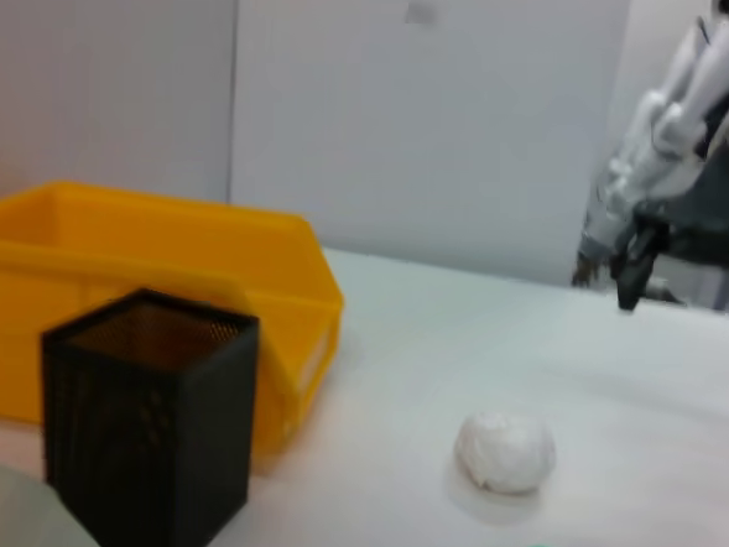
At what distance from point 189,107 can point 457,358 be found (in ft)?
1.23

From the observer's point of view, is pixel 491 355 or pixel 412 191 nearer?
pixel 491 355

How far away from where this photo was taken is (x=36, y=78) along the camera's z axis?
1.723 ft

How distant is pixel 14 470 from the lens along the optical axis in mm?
329

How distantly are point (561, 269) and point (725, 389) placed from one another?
27.4 cm

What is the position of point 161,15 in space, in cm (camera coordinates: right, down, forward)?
(-17.9, -22.8, 67.3)

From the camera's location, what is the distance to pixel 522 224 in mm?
836

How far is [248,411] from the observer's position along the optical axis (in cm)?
37.7

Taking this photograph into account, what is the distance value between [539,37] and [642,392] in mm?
384

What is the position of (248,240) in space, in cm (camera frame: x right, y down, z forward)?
(-8.1, -2.3, 52.4)

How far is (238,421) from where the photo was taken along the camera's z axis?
1.212 ft

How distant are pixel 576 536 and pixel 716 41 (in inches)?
65.13

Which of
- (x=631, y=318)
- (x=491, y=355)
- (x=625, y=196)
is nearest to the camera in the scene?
(x=491, y=355)

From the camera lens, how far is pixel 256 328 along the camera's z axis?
0.36 meters

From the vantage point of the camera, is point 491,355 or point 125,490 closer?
point 125,490

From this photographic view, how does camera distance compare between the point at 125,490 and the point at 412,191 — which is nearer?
the point at 125,490

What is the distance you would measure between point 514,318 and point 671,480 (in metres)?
0.25

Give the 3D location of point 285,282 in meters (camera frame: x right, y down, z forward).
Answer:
(-0.056, 0.007, 0.528)

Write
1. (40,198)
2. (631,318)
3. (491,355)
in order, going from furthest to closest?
(631,318)
(491,355)
(40,198)

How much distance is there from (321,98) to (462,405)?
0.43 m

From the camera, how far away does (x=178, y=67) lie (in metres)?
0.72

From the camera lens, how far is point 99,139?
612mm

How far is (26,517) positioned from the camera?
1.033ft
